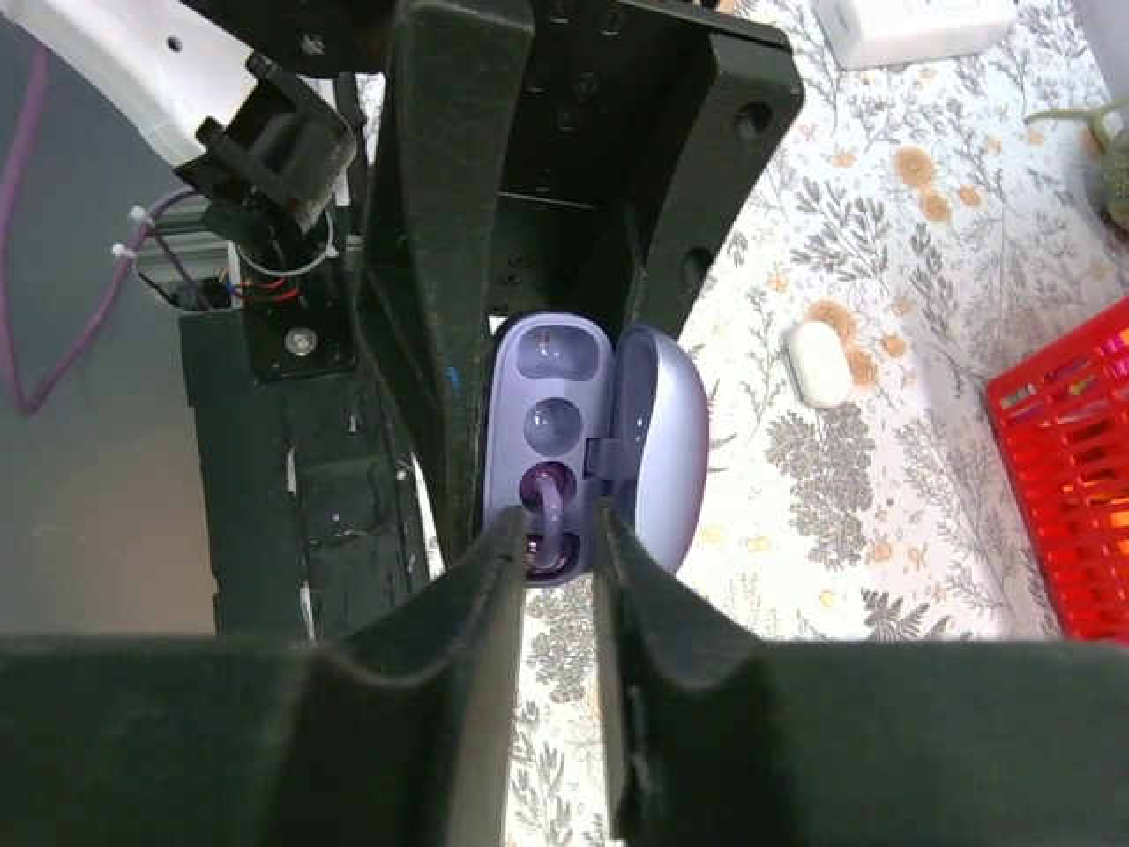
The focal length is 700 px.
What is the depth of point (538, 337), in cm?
15.1
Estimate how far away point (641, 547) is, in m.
0.116
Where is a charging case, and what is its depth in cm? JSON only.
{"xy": [597, 419], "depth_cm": 15.5}
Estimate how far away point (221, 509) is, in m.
0.442
